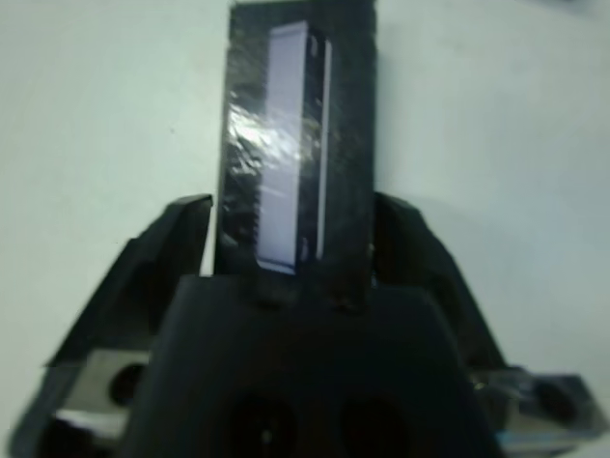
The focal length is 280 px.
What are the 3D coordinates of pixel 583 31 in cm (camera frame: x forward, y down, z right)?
(11.5, -8.0, 11.3)

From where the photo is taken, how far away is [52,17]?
0.128 meters

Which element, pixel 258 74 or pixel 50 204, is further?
pixel 50 204

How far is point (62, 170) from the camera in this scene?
121 mm

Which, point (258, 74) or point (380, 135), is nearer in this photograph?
point (258, 74)

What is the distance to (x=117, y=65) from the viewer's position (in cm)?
12.4

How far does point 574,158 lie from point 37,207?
225mm

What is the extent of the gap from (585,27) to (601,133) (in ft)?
0.148

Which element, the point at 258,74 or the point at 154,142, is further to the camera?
the point at 154,142

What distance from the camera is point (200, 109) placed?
12.1 cm

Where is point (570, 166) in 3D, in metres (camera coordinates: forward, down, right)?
(0.113, -0.024, 0.102)

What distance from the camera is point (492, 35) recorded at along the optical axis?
0.384 ft

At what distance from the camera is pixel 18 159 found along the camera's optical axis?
122 millimetres

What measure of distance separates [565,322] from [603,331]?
0.016m

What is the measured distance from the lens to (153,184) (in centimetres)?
11.9

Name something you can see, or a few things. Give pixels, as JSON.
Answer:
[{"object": "lid", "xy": [294, 141]}]

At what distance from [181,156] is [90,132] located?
4.6 cm

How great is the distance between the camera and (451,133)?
0.380 feet
